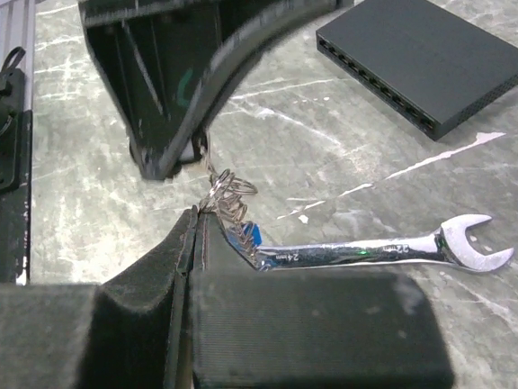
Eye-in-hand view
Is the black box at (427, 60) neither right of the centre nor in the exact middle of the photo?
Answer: no
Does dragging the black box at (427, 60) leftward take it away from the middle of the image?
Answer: no
